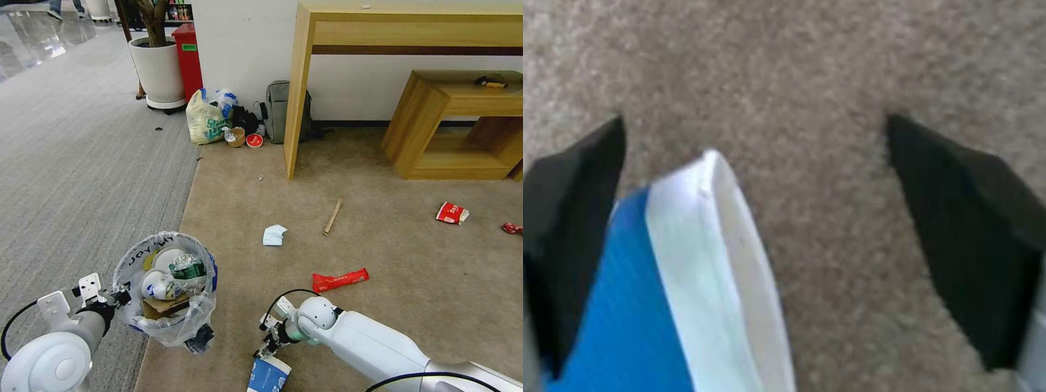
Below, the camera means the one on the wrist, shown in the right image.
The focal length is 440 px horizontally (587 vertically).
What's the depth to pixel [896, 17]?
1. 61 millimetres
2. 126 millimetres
2.

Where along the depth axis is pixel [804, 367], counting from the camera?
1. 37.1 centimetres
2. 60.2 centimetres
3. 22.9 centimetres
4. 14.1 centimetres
4.

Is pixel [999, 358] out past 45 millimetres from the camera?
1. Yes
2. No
1.

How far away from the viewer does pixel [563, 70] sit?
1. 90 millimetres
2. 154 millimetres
2.

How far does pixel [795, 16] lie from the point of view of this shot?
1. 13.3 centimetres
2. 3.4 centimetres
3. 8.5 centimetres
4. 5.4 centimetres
1.

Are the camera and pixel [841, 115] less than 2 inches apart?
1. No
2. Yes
1.

